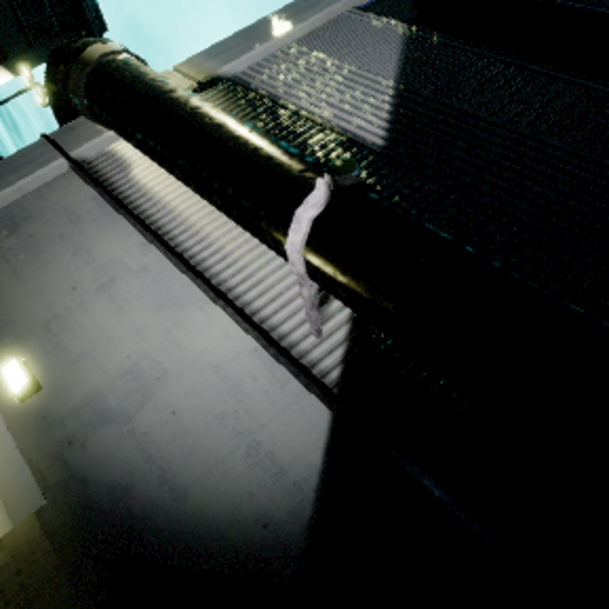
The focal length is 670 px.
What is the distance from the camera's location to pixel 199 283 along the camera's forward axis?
767cm

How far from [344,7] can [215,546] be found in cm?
975

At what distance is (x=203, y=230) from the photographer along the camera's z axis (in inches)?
335

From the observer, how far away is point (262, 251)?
804cm

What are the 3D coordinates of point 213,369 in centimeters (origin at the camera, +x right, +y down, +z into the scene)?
(-95, 64, 700)

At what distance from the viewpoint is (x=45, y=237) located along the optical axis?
29.6ft

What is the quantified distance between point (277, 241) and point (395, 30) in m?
6.50

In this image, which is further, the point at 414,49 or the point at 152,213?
the point at 414,49

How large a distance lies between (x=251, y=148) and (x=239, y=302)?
178cm

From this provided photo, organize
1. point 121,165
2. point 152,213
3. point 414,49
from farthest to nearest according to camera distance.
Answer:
point 414,49 → point 121,165 → point 152,213

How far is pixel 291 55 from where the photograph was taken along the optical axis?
441 inches

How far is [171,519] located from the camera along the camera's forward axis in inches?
237

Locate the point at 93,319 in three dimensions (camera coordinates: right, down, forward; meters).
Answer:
(-2.48, 0.15, 7.79)

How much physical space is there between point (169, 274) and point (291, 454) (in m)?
2.91

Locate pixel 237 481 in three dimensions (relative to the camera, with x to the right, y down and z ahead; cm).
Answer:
(-62, 151, 614)

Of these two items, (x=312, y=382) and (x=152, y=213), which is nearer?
(x=312, y=382)

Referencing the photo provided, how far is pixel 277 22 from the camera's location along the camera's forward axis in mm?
11752

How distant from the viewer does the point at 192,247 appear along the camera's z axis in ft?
27.3

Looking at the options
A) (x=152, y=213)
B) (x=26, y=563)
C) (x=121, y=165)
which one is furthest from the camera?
(x=121, y=165)

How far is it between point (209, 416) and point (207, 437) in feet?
0.73

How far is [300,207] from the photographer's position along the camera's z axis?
603cm

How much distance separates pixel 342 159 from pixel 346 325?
2.65 meters

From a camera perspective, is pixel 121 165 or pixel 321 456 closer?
pixel 321 456
